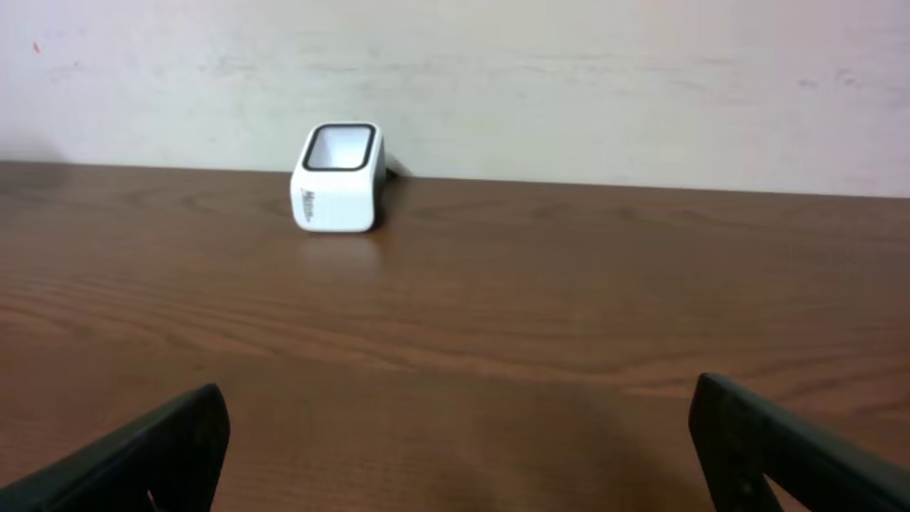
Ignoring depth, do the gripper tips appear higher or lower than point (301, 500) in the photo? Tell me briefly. In the photo, the gripper tips appear higher than point (301, 500).
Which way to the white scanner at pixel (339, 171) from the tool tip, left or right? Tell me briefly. Left, judging by the image.
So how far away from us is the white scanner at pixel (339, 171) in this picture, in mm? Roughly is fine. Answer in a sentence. The white scanner at pixel (339, 171) sits about 467mm away.
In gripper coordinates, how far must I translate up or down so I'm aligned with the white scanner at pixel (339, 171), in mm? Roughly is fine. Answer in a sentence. For the arm to point straight at the white scanner at pixel (339, 171), its up/down shift in the gripper frame is 47mm down.
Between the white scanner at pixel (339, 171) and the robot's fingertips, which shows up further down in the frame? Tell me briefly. In the frame, the robot's fingertips appear further down.
